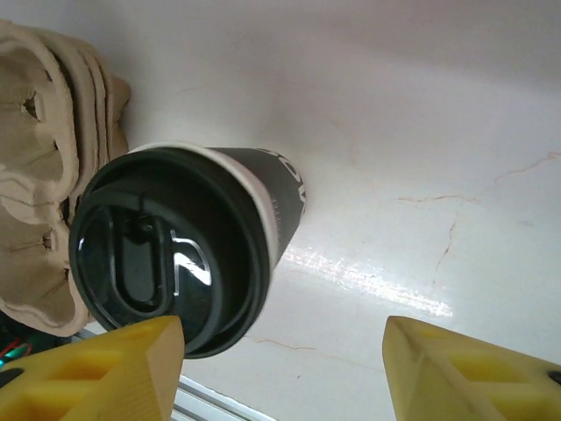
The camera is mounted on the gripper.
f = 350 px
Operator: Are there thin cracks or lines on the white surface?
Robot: Yes, there are.
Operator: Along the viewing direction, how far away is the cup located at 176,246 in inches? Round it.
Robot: Roughly 5 in
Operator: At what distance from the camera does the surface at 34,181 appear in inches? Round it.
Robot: Roughly 9 in
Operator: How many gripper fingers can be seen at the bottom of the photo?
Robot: Two gripper fingers can be seen.
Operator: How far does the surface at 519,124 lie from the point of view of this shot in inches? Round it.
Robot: Roughly 7 in
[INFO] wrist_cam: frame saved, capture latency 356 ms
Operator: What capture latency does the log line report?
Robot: The log line reports a capture latency of 356 ms.
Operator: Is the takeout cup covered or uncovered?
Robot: The takeout cup is covered with a lid.
